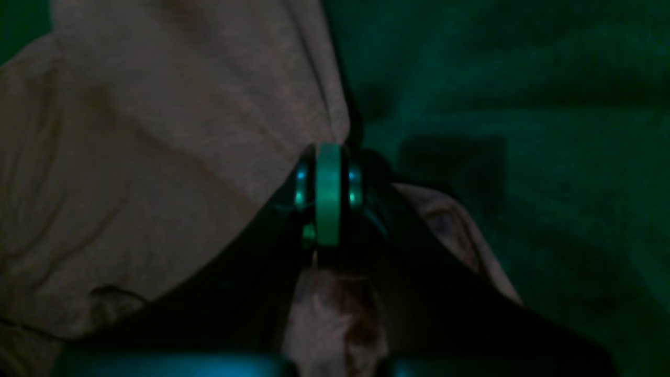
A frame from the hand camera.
| the spot at pixel 158,143 depth (from camera) (centimetres) | 16 |
| the spot at pixel 448,104 distance to camera (centimetres) | 12 |
| the spot at pixel 633,354 range from camera (centimetres) | 12 |
| the spot at pixel 570,212 camera distance (centimetres) | 12 |
| Distance (the spot at pixel 448,104, the spot at pixel 42,115) (centimetres) | 24 |
| Euclidean distance the spot at pixel 484,100 to the spot at pixel 158,143 (centimetres) | 16 |
